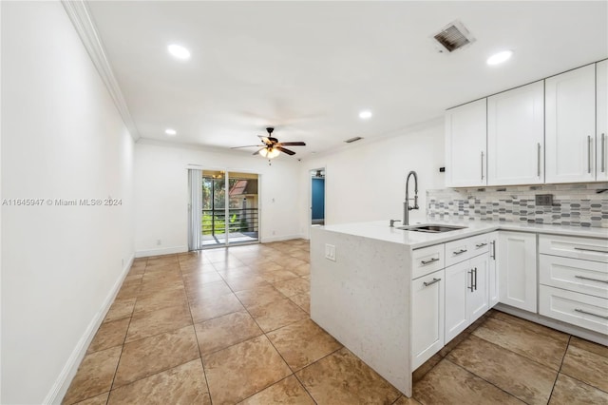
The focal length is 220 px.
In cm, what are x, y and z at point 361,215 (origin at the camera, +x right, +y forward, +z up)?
(132, 499, -29)

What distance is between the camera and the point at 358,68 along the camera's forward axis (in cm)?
224

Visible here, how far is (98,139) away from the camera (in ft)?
7.21

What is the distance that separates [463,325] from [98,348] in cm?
310

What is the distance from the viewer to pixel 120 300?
2711mm

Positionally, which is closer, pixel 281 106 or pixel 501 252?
pixel 501 252

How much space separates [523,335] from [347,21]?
313 cm

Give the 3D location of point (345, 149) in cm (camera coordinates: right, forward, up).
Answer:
(103, 544, 132)

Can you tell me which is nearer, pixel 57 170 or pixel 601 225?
pixel 57 170

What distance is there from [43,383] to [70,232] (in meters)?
0.90

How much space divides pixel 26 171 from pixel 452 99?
401cm

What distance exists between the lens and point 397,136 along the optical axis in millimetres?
4227

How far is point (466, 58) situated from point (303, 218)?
543 cm

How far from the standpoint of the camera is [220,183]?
600cm

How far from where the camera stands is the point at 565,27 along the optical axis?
1692mm

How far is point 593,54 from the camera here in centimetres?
199

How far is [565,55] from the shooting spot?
2.01 meters

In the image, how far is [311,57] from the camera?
2.06 m

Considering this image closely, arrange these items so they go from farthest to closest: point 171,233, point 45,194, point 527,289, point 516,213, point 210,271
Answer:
point 171,233
point 210,271
point 516,213
point 527,289
point 45,194

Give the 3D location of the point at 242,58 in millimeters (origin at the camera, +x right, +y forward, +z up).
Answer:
(-583, 2074, 1370)

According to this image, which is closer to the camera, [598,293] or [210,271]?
[598,293]

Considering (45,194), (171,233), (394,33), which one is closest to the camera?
(45,194)

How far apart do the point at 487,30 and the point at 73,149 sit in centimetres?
332
